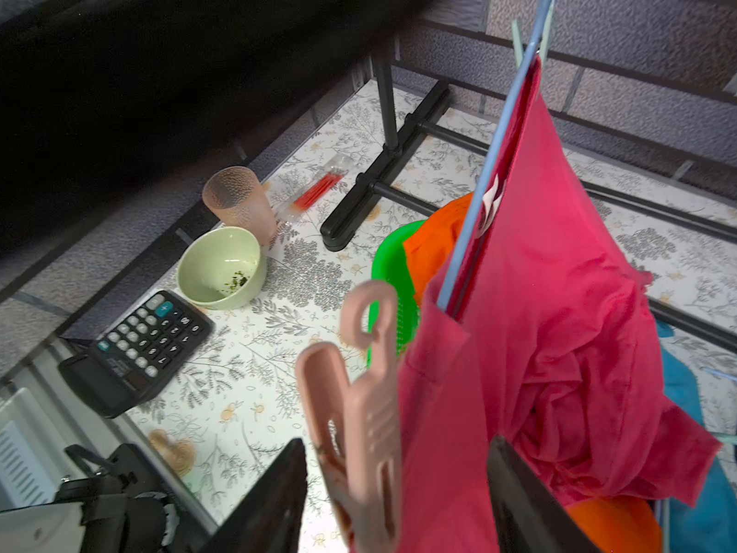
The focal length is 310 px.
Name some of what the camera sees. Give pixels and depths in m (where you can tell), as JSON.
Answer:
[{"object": "beige-pink clothespin", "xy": [362, 432]}, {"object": "pink t-shirt", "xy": [544, 286], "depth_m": 0.301}]

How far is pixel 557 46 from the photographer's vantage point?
467 millimetres

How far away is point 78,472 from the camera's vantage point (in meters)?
0.403

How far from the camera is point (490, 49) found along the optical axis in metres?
0.530

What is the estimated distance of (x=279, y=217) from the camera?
1.798 feet

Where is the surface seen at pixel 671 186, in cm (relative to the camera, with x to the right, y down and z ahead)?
(48.6, -13.5, 45.7)

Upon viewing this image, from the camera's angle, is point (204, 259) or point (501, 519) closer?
point (501, 519)

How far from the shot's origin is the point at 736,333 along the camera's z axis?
0.347 metres

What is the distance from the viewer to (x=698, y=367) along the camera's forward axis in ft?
1.107

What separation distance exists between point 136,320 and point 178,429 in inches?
6.51

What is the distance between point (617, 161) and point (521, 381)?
46.4 cm

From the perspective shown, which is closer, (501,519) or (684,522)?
(501,519)

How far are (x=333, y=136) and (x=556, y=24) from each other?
1.343ft

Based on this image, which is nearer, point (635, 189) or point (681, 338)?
point (681, 338)

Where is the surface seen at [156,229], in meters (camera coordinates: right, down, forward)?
(-0.348, -0.073, 0.544)

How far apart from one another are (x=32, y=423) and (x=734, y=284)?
3.110 ft

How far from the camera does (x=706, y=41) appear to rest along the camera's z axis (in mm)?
362

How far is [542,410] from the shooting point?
26.9 centimetres
